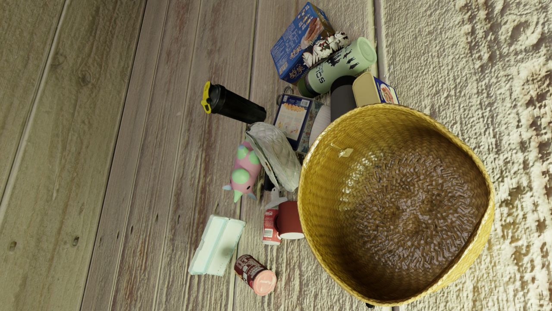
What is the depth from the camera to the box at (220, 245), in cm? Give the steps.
Opposite edges: (228, 217), (204, 274)
Actual size across the view ≈ 19.2 cm
Size in pixels = √((228 − 204)² + (274 − 217)²) = 62 px
Focal length ≈ 400 px
Distance = focal length × actual size ÷ size in pixels = 400 × 19.2 ÷ 62 = 123.9 cm
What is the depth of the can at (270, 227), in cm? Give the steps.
Opposite edges: (273, 208), (271, 244)
Actual size across the view ≈ 10.2 cm
Size in pixels = √((273 − 271)² + (244 − 208)²) = 36 px
Distance = focal length × actual size ÷ size in pixels = 400 × 10.2 ÷ 36 = 113.3 cm
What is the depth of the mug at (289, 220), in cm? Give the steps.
Opposite edges: (289, 200), (289, 239)
Actual size across the view ≈ 10.2 cm
Size in pixels = 239 − 200 = 39 px
Distance = focal length × actual size ÷ size in pixels = 400 × 10.2 ÷ 39 = 104.6 cm
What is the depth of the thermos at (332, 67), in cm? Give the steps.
Opposite edges: (300, 94), (372, 46)
Actual size across the view ≈ 23.3 cm
Size in pixels = √((372 − 300)² + (94 − 46)²) = 87 px
Distance = focal length × actual size ÷ size in pixels = 400 × 23.3 ÷ 87 = 107.1 cm
